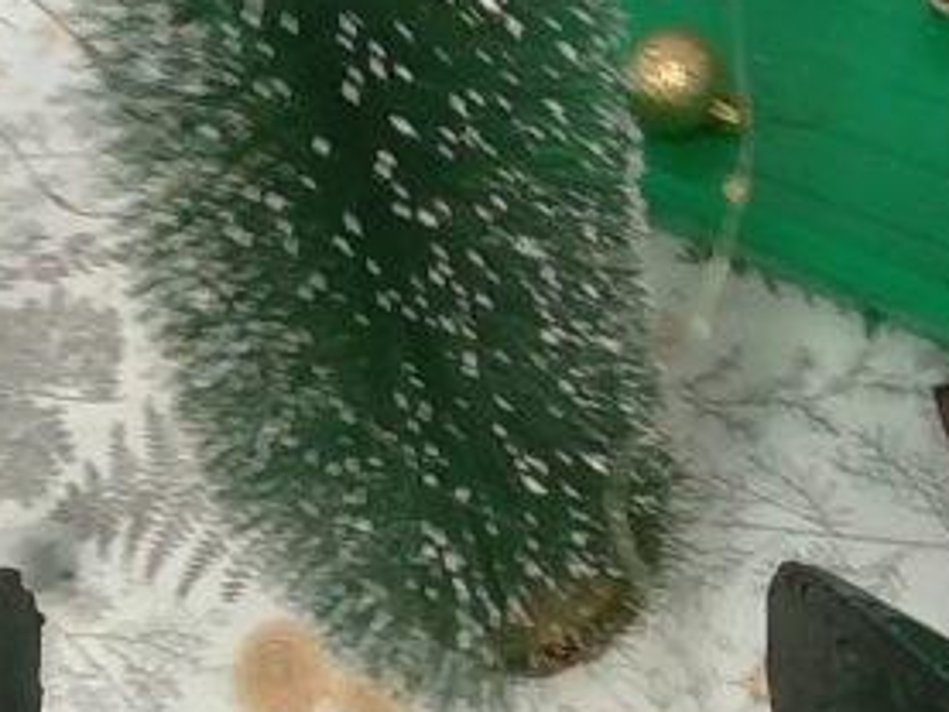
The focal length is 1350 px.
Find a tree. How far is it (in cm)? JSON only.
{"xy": [354, 29], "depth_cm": 18.7}
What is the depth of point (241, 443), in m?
0.259
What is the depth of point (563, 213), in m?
0.219
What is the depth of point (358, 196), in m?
0.204
